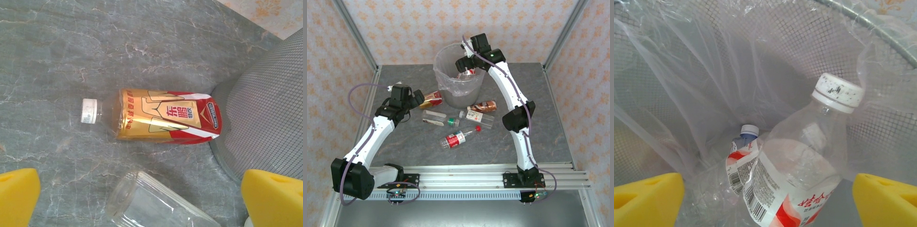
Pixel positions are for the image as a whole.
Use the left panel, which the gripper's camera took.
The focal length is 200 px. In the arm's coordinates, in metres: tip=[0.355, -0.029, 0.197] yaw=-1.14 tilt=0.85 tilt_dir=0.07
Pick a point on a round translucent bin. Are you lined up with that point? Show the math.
Round translucent bin: pixel (267, 108)
Going straight down, the gripper lands at: (88, 175)
Gap right in the picture ~ 0.190 m
Gap up in the picture ~ 0.072 m
Picture right, in the arm's axes = (cos(yaw), sin(yaw)) = (cos(-1.14), sin(-1.14)) = (0.418, -0.909)
Picture up, in the arm's axes = (-sin(yaw), cos(yaw)) = (0.909, 0.418)
Move = gap right * picture right + gap up * picture up = 0.190 * (0.418, -0.909) + 0.072 * (0.909, 0.418) = (0.145, -0.143) m
Goal = tip + move = (0.355, -0.029) + (0.145, -0.143) = (0.500, -0.172) m
Distance to move = sqrt(0.145**2 + (-0.143)**2) = 0.204 m
Lined up (within 0.02 m)? 0.204 >= 0.02, so no
